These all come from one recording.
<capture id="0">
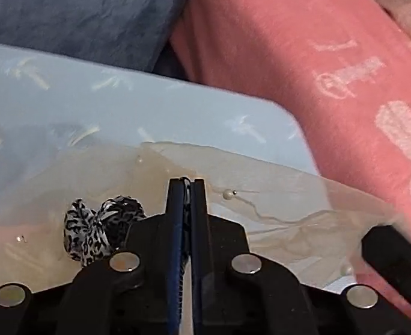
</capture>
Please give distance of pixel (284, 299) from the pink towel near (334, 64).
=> 540 millimeters
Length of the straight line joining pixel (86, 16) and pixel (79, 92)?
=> 243 millimeters
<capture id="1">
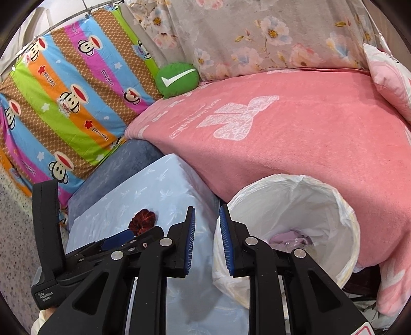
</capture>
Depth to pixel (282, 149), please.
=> 301 millimeters
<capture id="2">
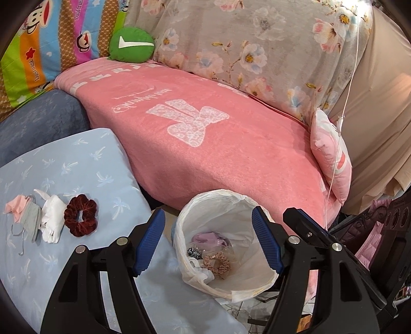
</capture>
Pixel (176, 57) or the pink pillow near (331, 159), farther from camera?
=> pixel (176, 57)
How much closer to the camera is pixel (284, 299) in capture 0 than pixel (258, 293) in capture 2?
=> 148 millimeters
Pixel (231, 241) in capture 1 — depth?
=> 83 millimeters
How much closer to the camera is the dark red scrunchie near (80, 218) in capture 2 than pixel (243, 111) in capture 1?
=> 263 millimeters
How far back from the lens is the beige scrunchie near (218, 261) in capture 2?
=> 408 millimeters
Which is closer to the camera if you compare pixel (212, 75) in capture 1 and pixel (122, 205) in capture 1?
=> pixel (122, 205) in capture 1
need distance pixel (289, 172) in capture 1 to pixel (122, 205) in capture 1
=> 495 millimeters
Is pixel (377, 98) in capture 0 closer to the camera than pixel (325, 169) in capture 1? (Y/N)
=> N
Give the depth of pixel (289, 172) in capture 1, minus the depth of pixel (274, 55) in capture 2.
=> -346 millimeters
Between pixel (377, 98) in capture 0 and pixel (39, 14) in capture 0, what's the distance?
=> 551 millimeters
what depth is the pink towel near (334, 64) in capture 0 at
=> 543 millimeters
